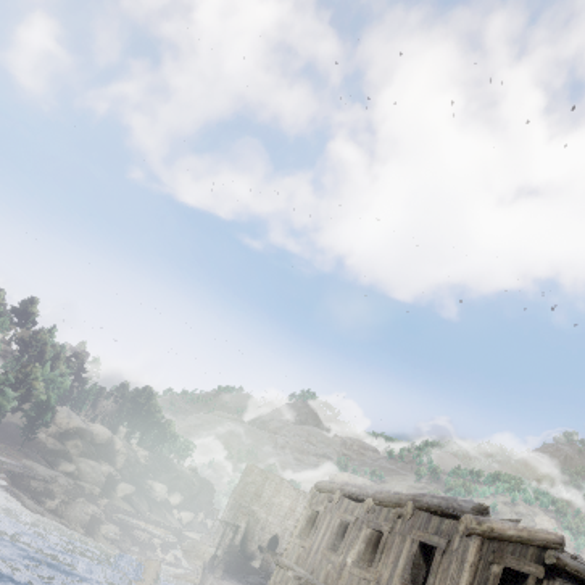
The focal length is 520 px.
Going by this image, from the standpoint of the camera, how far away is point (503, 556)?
963 centimetres

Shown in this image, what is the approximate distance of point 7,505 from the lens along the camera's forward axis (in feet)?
161

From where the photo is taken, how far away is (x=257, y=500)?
247 feet

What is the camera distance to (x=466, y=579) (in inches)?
365

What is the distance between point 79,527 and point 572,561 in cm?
5688

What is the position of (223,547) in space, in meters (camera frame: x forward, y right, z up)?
(58.94, -8.08, -30.75)

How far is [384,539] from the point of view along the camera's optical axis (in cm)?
1217

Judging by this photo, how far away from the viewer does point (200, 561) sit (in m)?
55.7

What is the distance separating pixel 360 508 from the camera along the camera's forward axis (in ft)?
47.0

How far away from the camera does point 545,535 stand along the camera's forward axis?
10.1 metres

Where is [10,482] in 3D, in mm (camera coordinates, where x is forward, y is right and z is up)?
(60665, -33072, -22999)

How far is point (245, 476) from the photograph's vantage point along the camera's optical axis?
7601 cm

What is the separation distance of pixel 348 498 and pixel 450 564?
19.2 ft

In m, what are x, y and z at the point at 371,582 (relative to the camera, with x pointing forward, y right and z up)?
(11.72, 1.95, -7.11)
